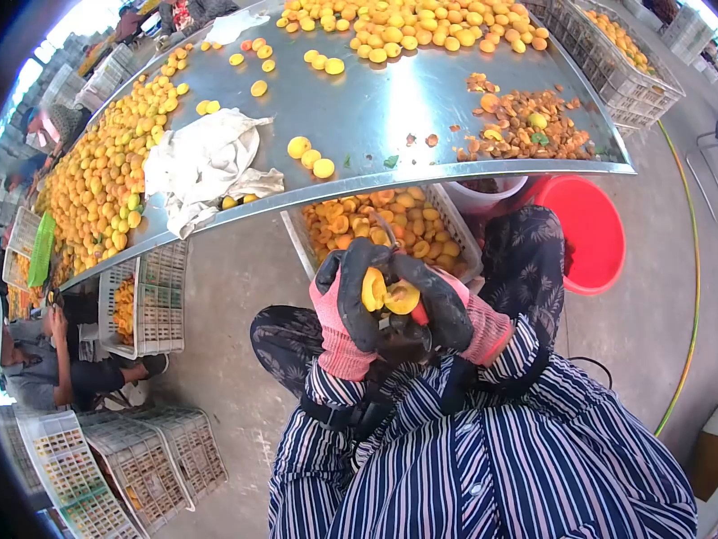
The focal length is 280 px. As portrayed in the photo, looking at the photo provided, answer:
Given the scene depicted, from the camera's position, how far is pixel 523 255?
374 millimetres

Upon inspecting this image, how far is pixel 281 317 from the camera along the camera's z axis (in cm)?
47.3

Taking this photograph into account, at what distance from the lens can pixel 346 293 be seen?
0.839ft

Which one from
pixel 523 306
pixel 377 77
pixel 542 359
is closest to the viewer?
pixel 542 359

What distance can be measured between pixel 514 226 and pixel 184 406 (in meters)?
1.302

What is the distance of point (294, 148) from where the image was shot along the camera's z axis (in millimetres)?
487

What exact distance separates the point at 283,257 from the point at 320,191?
0.537 metres

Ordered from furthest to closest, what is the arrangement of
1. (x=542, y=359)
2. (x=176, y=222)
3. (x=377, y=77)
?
1. (x=377, y=77)
2. (x=176, y=222)
3. (x=542, y=359)

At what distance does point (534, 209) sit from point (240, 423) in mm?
1129

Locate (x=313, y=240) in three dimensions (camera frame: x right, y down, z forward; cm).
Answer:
(-12.8, -8.1, 75.7)

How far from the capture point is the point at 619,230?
47.9 centimetres

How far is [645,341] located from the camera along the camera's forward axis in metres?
0.651

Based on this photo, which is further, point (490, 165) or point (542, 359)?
point (490, 165)

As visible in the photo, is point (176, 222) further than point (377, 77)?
No

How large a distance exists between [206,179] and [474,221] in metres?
0.717

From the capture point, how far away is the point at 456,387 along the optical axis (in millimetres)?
331

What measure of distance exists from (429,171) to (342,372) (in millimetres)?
338

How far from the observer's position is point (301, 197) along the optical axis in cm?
45.1

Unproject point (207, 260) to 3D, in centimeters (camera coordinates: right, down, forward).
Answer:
(-60.7, -4.0, 98.7)

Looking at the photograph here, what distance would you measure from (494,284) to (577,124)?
45.3cm

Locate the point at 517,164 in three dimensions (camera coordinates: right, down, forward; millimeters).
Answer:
(260, -181, 385)

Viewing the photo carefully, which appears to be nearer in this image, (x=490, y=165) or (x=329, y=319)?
(x=329, y=319)

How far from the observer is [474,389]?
1.055 feet
